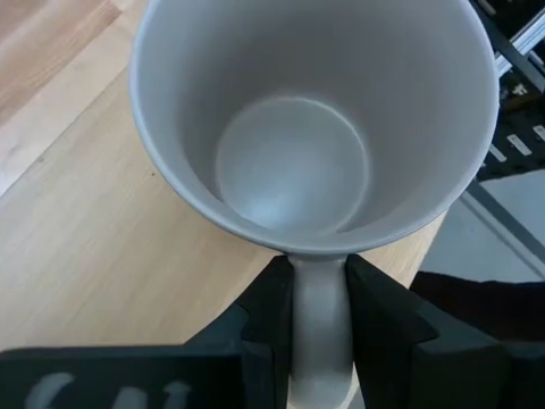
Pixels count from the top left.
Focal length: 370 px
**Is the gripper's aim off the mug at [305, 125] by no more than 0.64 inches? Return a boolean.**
false

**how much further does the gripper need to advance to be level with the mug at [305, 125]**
approximately 1.9 inches

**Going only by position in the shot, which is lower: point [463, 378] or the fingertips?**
point [463, 378]

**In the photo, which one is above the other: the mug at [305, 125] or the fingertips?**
the mug at [305, 125]

